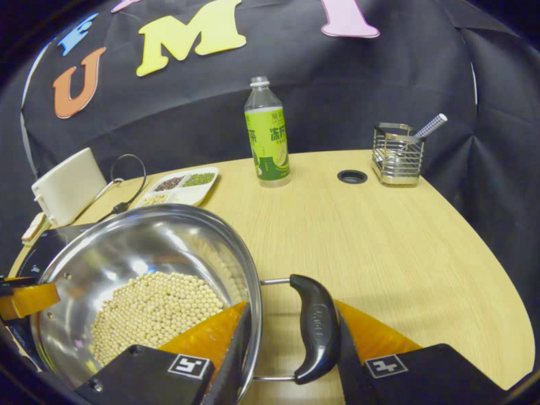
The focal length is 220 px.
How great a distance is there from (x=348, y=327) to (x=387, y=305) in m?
0.094

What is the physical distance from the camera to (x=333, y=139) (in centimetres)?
61.7

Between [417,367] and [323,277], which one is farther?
[323,277]

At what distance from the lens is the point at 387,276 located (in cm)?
18.6

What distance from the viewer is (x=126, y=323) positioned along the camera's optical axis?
0.167m

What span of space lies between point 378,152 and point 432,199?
140 mm

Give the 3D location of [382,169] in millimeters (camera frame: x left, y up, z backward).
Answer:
(-195, 69, -344)

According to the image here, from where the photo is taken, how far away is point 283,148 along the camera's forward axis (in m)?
0.364

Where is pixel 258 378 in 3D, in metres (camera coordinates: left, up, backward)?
(0.008, -0.100, -0.075)

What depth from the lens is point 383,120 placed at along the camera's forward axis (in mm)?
563

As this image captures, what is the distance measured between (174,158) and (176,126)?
120mm

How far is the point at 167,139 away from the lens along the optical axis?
2.030 feet

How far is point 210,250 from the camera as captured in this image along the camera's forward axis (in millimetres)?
205

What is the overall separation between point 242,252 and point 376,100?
0.641 meters

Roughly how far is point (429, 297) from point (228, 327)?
7.26 inches

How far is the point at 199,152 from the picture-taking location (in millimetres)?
647

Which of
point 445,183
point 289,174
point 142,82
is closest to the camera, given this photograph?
point 289,174

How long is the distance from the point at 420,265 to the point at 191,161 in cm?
67.2

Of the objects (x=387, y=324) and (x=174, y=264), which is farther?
(x=174, y=264)

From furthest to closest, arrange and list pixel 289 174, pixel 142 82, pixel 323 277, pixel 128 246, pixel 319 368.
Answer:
1. pixel 142 82
2. pixel 289 174
3. pixel 128 246
4. pixel 323 277
5. pixel 319 368

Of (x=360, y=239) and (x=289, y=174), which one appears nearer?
(x=360, y=239)

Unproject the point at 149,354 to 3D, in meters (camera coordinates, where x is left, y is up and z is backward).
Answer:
(0.053, -0.069, -0.058)

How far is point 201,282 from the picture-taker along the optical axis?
8.38 inches
